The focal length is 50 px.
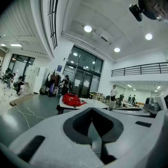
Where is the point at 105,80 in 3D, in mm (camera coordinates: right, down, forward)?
(2191, -393, 4771)

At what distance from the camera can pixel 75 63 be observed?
3946 millimetres

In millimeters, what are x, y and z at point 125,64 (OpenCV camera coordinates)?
(3937, -1880, 3585)

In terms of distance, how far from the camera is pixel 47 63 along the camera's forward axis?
9.735ft

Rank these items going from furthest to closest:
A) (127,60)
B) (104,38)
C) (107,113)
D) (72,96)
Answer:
(127,60), (104,38), (72,96), (107,113)

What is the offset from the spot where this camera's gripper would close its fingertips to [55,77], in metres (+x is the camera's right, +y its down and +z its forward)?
(-1.757, -0.439, 2.767)

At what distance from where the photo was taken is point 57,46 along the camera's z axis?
309.0 cm

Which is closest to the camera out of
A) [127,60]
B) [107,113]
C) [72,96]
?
[107,113]

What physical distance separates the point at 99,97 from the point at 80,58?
140.74 inches

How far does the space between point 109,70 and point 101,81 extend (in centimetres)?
174.6

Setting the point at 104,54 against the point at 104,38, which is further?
the point at 104,54

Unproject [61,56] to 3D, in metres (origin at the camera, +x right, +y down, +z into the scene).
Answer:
(-1.702, -2.030, 3.315)

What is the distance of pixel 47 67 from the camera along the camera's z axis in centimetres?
298.4

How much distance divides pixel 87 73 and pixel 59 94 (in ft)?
9.251

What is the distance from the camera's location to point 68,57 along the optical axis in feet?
12.265

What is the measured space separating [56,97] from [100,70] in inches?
180.27

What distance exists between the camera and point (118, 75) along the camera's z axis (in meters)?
4.229

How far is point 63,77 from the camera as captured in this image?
3.347 meters

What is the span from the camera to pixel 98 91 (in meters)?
4.527

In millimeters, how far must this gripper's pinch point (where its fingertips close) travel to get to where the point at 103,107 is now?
1029

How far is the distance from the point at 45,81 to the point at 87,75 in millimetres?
3271

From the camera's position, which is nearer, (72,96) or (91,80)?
(72,96)

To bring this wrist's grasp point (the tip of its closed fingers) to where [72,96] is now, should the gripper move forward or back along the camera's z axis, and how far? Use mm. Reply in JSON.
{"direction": "forward", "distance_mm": 964}

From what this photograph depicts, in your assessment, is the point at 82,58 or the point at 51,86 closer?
the point at 51,86

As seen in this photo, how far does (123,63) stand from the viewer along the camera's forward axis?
3850 millimetres

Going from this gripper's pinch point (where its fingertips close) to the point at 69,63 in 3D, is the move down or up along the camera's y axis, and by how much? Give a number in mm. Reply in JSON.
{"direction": "up", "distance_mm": 1669}

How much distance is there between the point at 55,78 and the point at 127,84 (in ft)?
20.930
